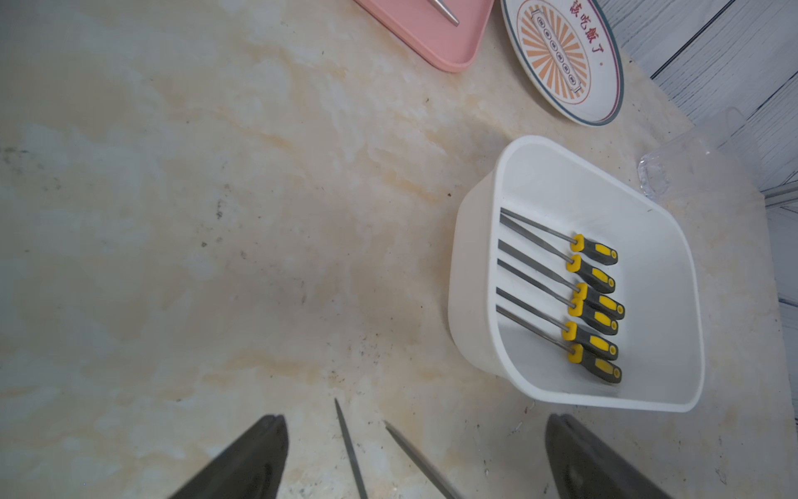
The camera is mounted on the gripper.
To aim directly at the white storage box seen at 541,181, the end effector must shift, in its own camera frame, up.
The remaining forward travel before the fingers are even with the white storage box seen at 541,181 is 6.7 in.
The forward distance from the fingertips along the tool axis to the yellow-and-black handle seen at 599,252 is 7.6 in.
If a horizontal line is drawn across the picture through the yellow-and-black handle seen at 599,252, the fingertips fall below it.
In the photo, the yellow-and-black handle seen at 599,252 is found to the right of the gripper.
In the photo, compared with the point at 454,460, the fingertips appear higher.
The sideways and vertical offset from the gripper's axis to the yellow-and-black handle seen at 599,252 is 7.8 in right and 1.3 in down.
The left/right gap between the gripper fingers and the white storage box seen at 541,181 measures 4.5 in right.
